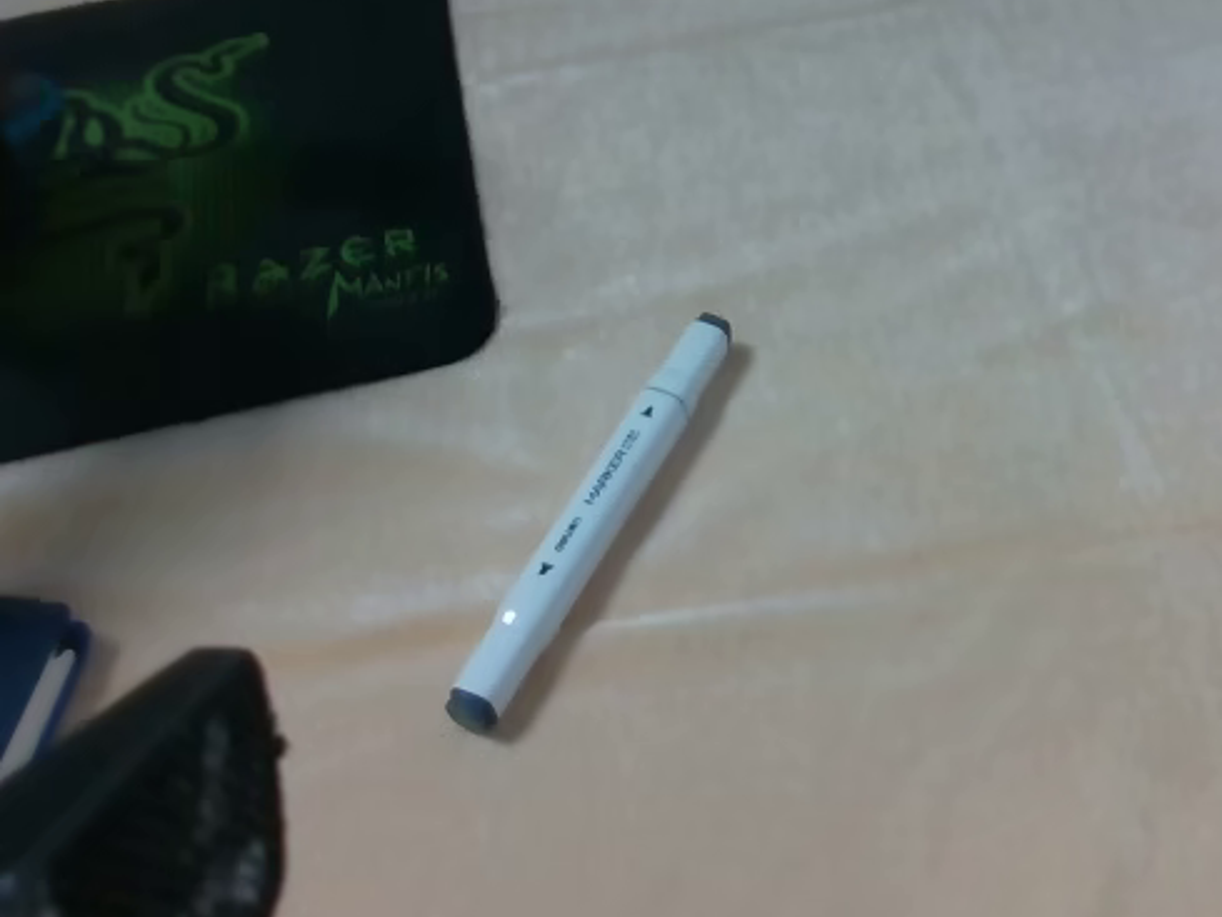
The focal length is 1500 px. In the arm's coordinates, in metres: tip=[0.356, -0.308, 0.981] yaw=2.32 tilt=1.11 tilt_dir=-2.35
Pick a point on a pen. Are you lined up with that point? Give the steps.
Pen: at (531, 615)
Going straight down, the gripper lands: below the picture
Error right in the picture ~ -0.094 m
Error up in the picture ~ 0.163 m
Picture right, in the arm's axes = (cos(yaw), sin(yaw)) = (cos(2.32), sin(2.32)) = (-0.681, 0.732)
Picture up, in the arm's axes = (-sin(yaw), cos(yaw)) = (-0.732, -0.681)
Move = error right * picture right + error up * picture up = -0.094 * (-0.681, 0.732) + 0.163 * (-0.732, -0.681) = (-0.055, -0.180) m
Goal = tip + move = (0.356, -0.308) + (-0.055, -0.180) = (0.301, -0.488) m
Length of the move = sqrt((-0.055)**2 + (-0.180)**2) = 0.188 m
Lined up (within 0.02 m)? 0.188 >= 0.02, so no
